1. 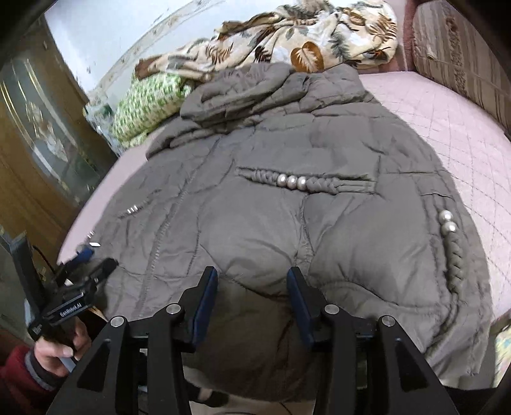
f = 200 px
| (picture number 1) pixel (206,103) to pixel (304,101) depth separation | 55 mm |
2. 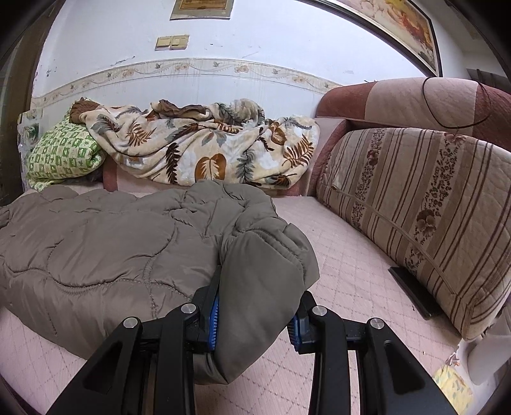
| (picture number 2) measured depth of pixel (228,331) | 78 mm |
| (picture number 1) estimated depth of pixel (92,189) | 981 mm |
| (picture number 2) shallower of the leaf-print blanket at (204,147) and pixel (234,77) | the leaf-print blanket at (204,147) |
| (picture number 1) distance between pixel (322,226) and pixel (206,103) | 327 mm |
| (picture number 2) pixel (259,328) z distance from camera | 80 mm |
